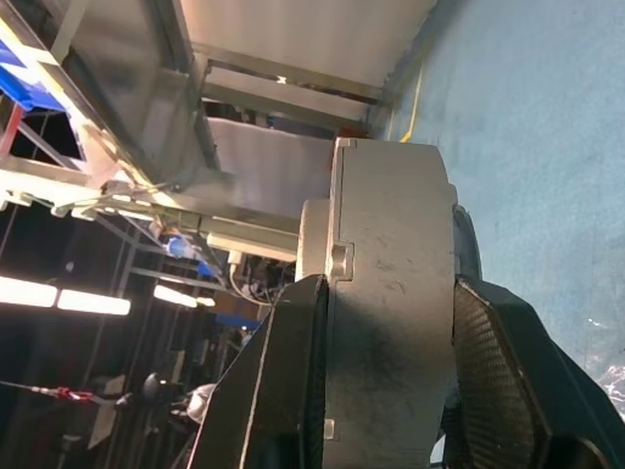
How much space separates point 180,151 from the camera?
37.47 inches

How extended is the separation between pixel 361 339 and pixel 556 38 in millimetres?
320

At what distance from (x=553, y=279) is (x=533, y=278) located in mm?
21

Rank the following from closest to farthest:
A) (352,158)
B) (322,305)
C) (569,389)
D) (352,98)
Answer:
(569,389) → (322,305) → (352,158) → (352,98)

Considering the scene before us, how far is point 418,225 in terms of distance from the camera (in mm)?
97

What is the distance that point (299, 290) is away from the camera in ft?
0.28

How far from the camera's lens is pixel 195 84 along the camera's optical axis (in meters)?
0.98

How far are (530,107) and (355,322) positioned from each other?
0.31 m

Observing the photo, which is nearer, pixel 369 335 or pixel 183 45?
pixel 369 335

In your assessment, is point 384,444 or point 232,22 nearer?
point 384,444

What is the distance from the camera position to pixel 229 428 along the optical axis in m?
0.06

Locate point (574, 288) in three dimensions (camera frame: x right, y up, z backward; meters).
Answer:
(0.135, -0.028, -0.241)

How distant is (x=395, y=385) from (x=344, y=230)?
1.24 inches

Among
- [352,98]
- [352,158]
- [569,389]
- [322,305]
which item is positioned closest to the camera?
[569,389]

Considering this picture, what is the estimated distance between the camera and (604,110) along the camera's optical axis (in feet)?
0.83

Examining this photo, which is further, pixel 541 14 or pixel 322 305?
pixel 541 14

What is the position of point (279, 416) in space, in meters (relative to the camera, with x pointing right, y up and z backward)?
(-0.004, -0.023, -0.062)

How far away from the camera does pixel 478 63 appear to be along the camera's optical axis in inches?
18.61

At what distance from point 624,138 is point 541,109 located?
0.316 ft

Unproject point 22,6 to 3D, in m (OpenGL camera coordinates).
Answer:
(-0.265, 0.208, -0.444)

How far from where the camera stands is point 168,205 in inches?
37.56

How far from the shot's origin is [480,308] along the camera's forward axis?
0.255 ft
